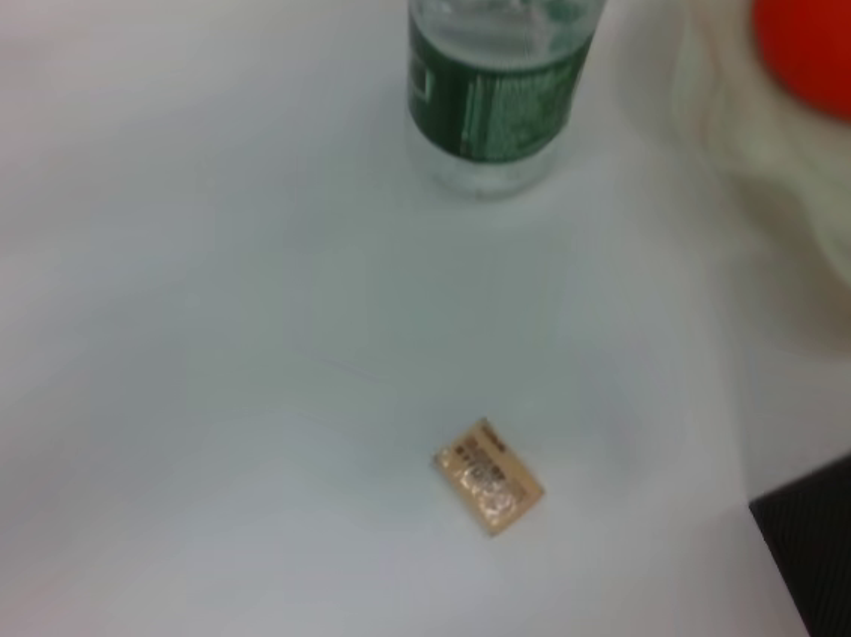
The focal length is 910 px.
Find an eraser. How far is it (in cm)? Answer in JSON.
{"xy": [487, 476], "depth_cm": 29.3}
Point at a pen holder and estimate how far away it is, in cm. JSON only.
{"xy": [818, 567], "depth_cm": 26.8}
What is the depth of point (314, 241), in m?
0.339
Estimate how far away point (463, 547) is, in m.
0.297
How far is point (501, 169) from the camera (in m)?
0.323
